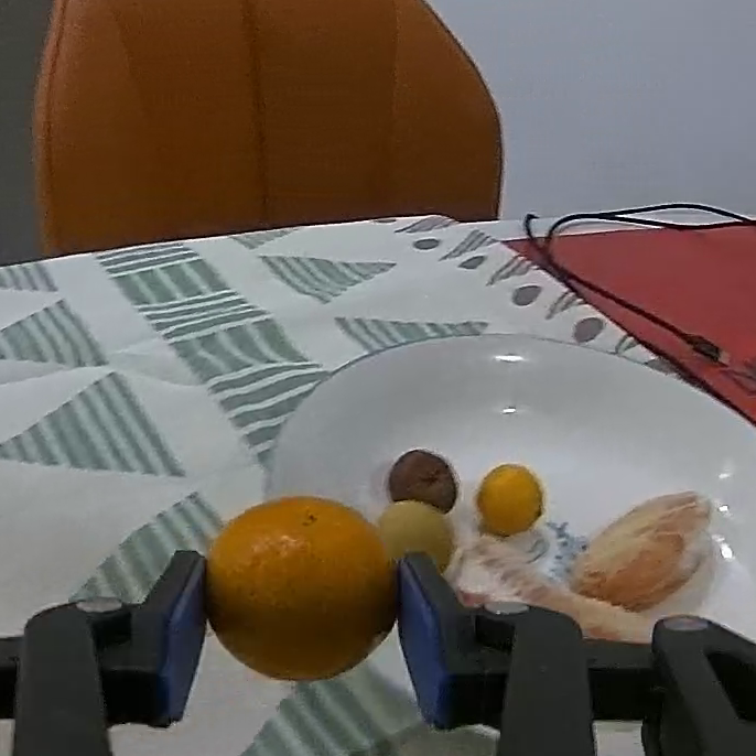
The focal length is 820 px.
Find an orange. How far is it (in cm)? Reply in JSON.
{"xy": [300, 578], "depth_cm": 13.4}
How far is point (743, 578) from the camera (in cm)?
25.9
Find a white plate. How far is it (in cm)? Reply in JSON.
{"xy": [612, 433], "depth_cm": 31.8}
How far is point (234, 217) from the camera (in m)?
0.738
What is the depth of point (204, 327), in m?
0.389
